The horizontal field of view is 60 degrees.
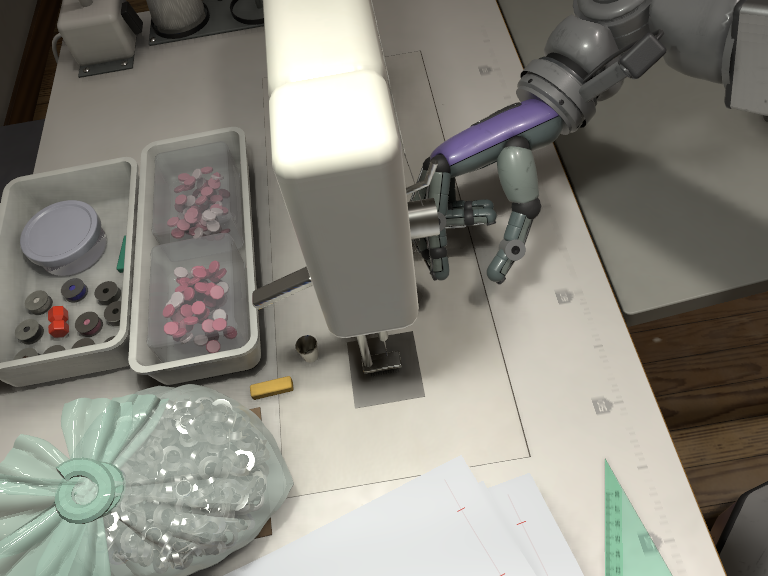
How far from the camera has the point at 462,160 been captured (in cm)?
49.2

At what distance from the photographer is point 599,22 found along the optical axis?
1.611 ft

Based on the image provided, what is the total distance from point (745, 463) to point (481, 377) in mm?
929

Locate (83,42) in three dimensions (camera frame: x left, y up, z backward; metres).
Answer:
(0.349, 0.285, -0.768)

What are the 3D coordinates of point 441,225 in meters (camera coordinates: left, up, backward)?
(-0.044, 0.047, -0.501)

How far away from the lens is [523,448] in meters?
0.49

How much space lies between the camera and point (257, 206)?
647 millimetres

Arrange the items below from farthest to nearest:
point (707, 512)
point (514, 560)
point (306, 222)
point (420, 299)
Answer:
point (707, 512) > point (420, 299) > point (514, 560) > point (306, 222)

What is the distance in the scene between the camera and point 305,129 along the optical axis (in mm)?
318

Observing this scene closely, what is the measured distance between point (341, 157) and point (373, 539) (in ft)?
0.92

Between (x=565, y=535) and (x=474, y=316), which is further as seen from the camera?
(x=474, y=316)

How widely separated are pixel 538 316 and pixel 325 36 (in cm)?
29.6

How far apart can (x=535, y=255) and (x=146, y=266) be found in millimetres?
339

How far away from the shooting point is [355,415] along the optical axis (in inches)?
20.31

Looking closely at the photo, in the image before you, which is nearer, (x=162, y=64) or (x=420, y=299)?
(x=420, y=299)

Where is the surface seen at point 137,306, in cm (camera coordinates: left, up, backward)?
(20.1, -1.5, -53.9)

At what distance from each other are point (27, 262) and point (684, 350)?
1193mm

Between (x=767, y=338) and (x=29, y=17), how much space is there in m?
2.23

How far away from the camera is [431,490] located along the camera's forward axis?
477 millimetres

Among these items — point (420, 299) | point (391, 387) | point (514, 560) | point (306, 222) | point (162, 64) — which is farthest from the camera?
point (162, 64)

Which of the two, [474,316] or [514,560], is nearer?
[514,560]

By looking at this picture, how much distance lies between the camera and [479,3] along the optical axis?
31.11 inches

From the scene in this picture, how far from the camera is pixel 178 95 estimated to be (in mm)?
752
